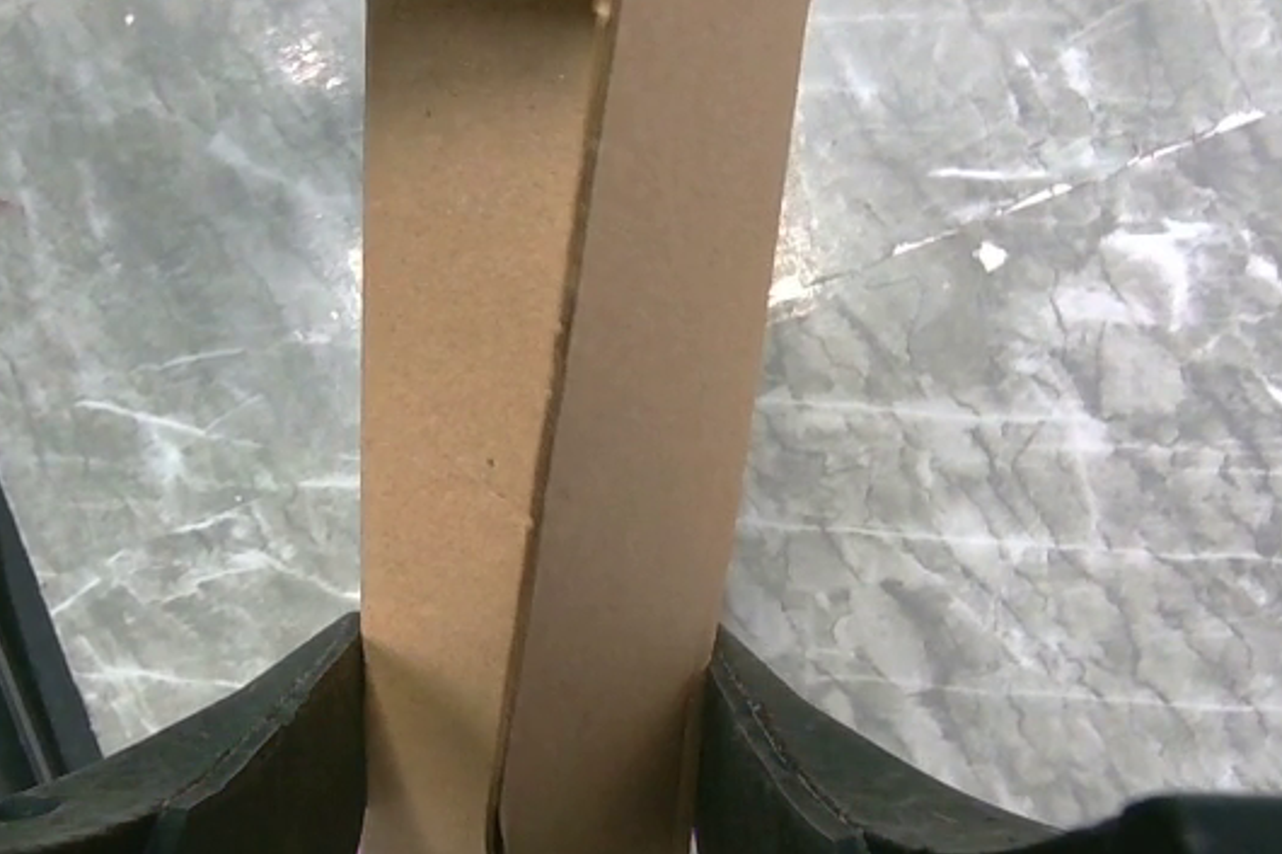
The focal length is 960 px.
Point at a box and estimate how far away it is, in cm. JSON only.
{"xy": [579, 107], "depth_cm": 10.8}
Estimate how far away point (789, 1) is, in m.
0.12
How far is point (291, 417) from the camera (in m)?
0.24
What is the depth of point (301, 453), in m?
0.24
